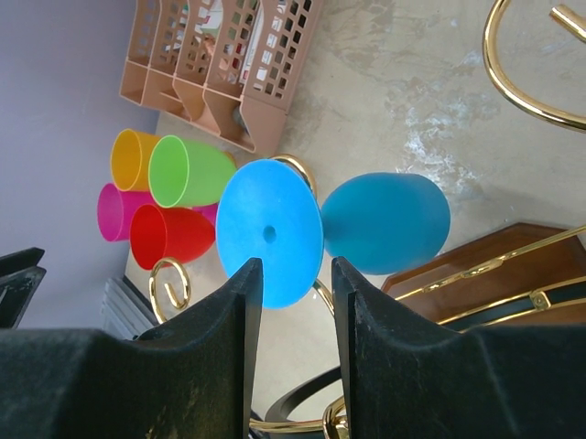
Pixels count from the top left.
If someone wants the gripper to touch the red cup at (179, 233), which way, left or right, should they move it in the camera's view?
left
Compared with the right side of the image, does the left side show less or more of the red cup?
more
